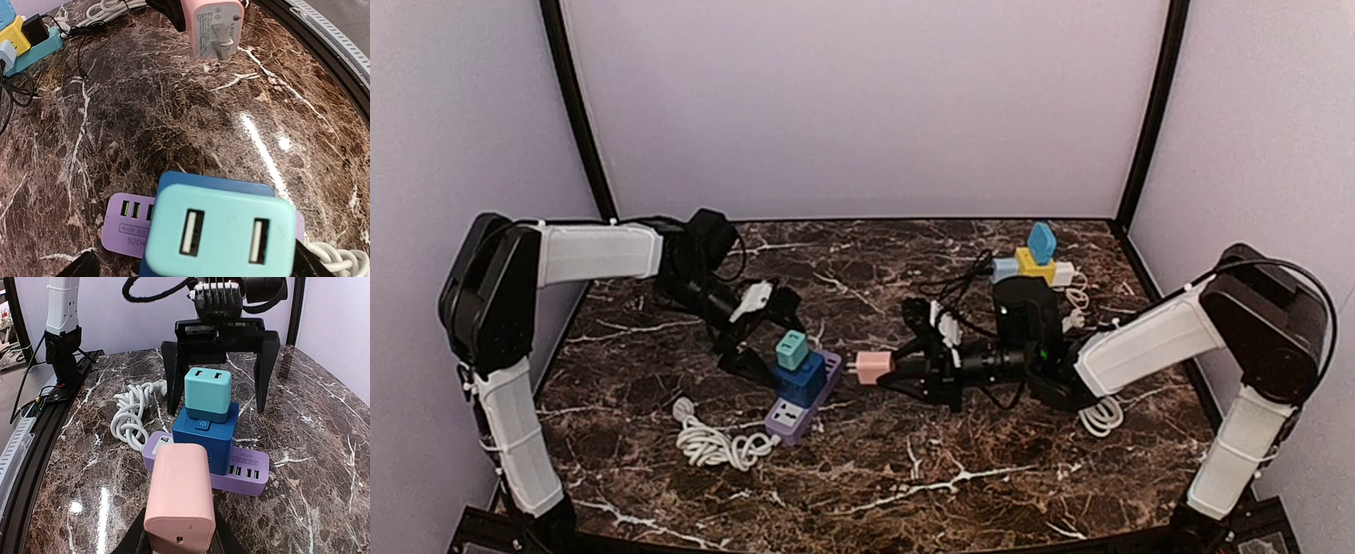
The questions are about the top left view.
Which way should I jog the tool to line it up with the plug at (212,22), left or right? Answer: Right.
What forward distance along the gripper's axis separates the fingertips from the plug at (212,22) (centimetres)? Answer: About 4.7 centimetres.
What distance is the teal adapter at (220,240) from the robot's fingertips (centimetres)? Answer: About 5.3 centimetres.
